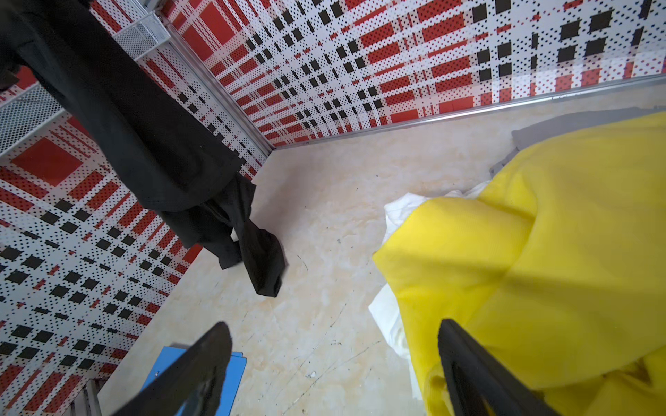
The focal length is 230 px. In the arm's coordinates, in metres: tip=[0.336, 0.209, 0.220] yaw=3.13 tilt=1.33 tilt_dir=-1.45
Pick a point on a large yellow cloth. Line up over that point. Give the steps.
Large yellow cloth: at (539, 262)
Spot straight below the gripper: (439, 413)
Gap right in the image ≈ 0.100 m
Gap up in the image ≈ 0.041 m
Image right, in the arm's axes = (cos(yaw), sin(yaw)) = (cos(3.13), sin(3.13)) = (-1.000, 0.012)
Image up, in the arm's axes = (-sin(yaw), cos(yaw)) = (-0.012, -1.000)
Move = gap right × image right + gap up × image up = 0.100 × (-1.000, 0.012) + 0.041 × (-0.012, -1.000) = (-0.100, -0.040) m
Goal = tip + move = (0.336, 0.209) + (-0.100, -0.040) = (0.236, 0.169) m
Length of the move = √((-0.100)² + (-0.040)²) = 0.108 m
Lined up before moving (within 0.02 m)? 0.108 ≥ 0.02, so no
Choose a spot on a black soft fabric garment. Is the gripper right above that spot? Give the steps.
Black soft fabric garment: at (260, 244)
Spot straight below the gripper: (439, 413)
Gap right in the image ≈ -0.245 m
Gap up in the image ≈ 0.245 m
Image right, in the arm's axes = (cos(yaw), sin(yaw)) = (cos(3.13), sin(3.13)) = (-1.000, 0.012)
Image up, in the arm's axes = (-sin(yaw), cos(yaw)) = (-0.012, -1.000)
Move = gap right × image right + gap up × image up = -0.245 × (-1.000, 0.012) + 0.245 × (-0.012, -1.000) = (0.242, -0.248) m
Goal = tip + move = (0.336, 0.209) + (0.242, -0.248) = (0.578, -0.039) m
Length of the move = √(0.242² + (-0.248)²) = 0.347 m
Lined up (within 0.02 m)? 0.347 ≥ 0.02, so no
